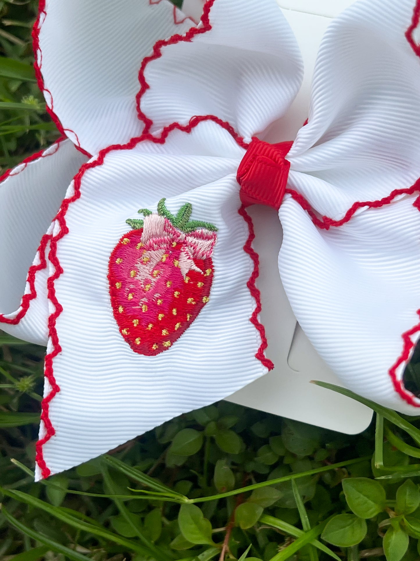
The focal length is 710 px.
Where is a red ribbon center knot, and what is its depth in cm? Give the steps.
Pixel: (264, 173)
Edges: (257, 203), (270, 144)
Size in the image = √((270 - 257)² + (203 - 144)²) = 60 px
Actual size ≈ 2.2 cm
Distance from the camera = focal length · actual size / size in the image = 710 · 2.2 / 60 = 26.0 cm
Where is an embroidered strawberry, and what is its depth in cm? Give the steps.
Pixel: (160, 277)
Edges: (139, 353), (184, 204)
Size in the image = √((184 - 139)² + (353 - 204)²) = 156 px
Actual size ≈ 5.7 cm
Distance from the camera = focal length · actual size / size in the image = 710 · 5.7 / 156 = 25.9 cm
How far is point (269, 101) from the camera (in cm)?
26.0
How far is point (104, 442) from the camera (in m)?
0.252
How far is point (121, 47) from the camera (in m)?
0.264
